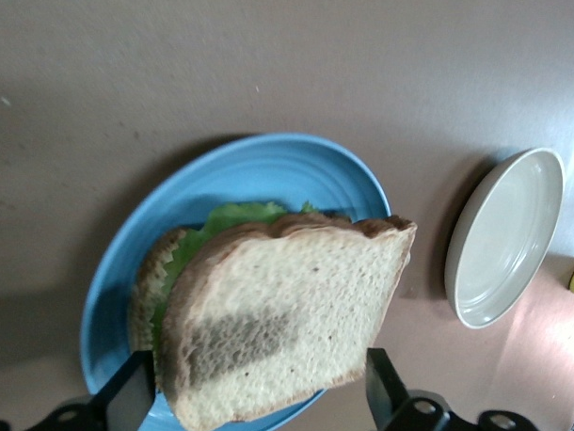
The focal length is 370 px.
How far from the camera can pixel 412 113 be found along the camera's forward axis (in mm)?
275

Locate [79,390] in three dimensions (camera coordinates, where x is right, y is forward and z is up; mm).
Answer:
(-111, 192, -94)

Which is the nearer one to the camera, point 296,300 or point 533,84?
point 296,300

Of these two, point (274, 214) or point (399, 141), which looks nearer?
point (274, 214)

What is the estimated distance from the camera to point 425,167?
0.30m

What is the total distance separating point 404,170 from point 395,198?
0.02 meters

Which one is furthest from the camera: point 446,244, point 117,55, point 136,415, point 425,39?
point 446,244

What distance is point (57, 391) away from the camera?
0.19m

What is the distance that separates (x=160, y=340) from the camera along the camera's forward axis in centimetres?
15.5

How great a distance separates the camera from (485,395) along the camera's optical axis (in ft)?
1.87

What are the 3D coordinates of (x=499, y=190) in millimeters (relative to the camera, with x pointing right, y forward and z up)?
(220, 377, 26)

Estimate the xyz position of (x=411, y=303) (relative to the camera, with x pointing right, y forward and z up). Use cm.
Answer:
(12.3, 35.8, -8.7)

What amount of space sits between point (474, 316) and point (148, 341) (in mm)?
367

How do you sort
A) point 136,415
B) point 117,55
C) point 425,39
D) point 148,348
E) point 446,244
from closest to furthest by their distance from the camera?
point 136,415 < point 117,55 < point 148,348 < point 425,39 < point 446,244

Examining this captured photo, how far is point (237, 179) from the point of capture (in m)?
0.20

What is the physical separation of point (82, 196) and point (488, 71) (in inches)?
12.86

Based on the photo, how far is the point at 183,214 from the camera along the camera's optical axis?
189 millimetres

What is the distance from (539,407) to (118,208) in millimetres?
1013

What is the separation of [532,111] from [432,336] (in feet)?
0.86

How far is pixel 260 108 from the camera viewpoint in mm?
203

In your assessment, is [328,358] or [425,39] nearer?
[328,358]

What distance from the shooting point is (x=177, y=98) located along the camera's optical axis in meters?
0.18

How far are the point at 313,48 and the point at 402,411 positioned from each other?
0.19m
